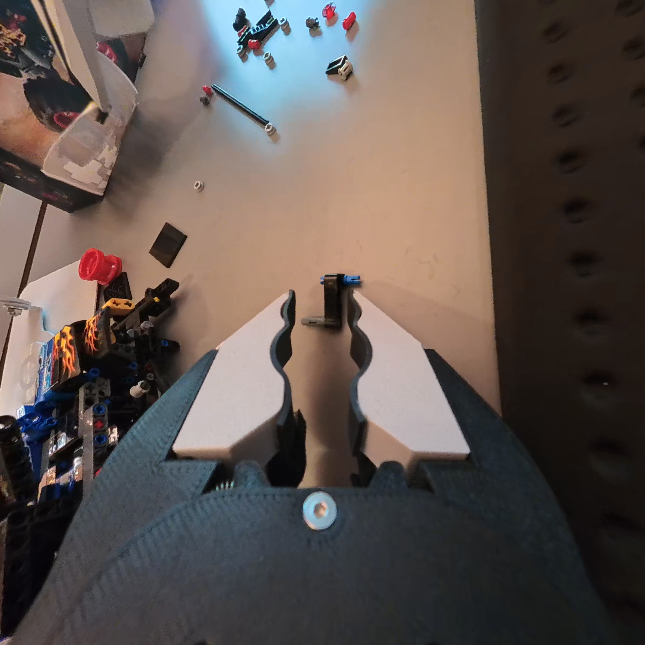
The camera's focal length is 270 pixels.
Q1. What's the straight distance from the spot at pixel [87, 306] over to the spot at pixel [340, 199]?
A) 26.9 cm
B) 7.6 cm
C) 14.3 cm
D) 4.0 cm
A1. A)

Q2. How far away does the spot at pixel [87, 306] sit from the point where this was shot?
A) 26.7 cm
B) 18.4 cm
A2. A)

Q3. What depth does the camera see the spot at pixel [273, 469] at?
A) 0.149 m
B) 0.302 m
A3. A)

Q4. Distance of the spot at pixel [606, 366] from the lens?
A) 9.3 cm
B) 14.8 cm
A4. A)

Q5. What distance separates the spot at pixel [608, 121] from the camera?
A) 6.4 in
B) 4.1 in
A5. B)

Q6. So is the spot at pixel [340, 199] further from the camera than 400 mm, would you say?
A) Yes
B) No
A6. B)

